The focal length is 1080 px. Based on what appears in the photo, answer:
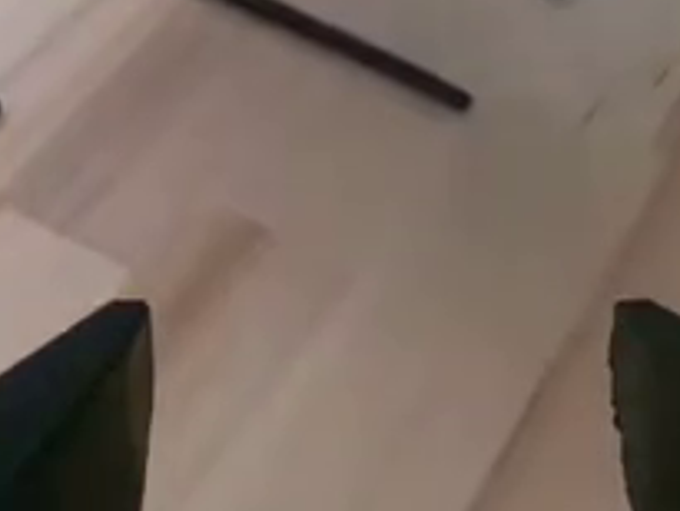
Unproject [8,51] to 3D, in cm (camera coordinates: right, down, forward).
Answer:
(-9.3, -5.7, 29.2)

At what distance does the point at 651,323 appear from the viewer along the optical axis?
10.1 centimetres

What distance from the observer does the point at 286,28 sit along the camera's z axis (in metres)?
0.294

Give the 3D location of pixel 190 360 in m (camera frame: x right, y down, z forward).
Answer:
(-0.033, 0.022, 0.236)

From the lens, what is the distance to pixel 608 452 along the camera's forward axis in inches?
8.72

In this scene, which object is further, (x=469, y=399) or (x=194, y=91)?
(x=194, y=91)

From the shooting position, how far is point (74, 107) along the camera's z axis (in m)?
0.279

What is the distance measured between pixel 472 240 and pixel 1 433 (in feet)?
0.606

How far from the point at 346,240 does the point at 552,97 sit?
0.069 metres

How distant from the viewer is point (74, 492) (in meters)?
0.080

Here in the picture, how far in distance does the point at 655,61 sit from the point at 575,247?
66 millimetres

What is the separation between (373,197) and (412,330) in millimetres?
37

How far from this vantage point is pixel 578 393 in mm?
229

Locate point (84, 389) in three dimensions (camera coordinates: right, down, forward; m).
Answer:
(-0.020, 0.010, 0.083)

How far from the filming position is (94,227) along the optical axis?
0.257 meters

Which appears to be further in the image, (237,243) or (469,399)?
(237,243)

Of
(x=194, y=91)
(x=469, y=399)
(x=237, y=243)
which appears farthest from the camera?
(x=194, y=91)

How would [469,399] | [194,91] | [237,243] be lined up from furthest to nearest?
[194,91]
[237,243]
[469,399]

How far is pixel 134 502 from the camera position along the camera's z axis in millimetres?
99

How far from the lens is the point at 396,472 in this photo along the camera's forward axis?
22.0 centimetres

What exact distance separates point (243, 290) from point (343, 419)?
3.9 centimetres

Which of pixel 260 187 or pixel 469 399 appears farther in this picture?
pixel 260 187

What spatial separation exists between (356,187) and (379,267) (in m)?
0.024
